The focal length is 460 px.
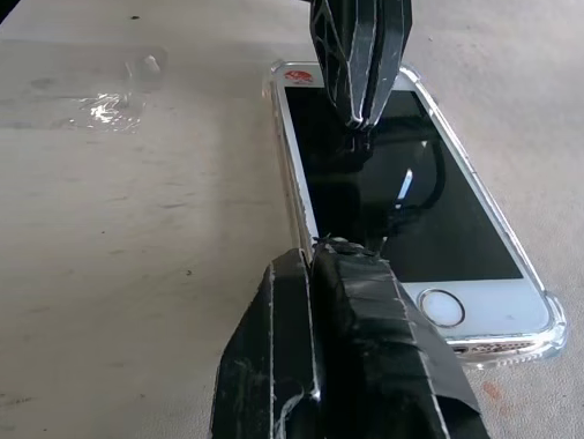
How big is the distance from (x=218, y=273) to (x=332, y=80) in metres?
0.075

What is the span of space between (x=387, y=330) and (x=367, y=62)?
0.100 m

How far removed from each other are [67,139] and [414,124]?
0.118 meters

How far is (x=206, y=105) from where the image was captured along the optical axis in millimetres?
164

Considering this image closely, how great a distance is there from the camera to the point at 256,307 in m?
0.073

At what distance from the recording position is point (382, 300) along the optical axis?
6.8cm

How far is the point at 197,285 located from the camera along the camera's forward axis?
115 millimetres

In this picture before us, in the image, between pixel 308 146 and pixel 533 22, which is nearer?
pixel 308 146

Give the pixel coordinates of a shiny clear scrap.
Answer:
(117,106)

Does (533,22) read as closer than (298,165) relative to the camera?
No

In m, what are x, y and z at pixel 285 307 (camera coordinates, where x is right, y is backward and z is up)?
(-0.001, -0.072, -0.014)

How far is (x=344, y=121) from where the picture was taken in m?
0.151

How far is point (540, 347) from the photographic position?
0.370 ft

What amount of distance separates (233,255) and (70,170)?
0.197 ft

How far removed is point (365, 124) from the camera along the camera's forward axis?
14.9 centimetres

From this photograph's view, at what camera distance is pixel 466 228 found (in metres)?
0.134

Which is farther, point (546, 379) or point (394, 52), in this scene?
point (394, 52)

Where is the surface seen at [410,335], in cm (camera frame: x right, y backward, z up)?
(1.6, -6.3, -1.6)
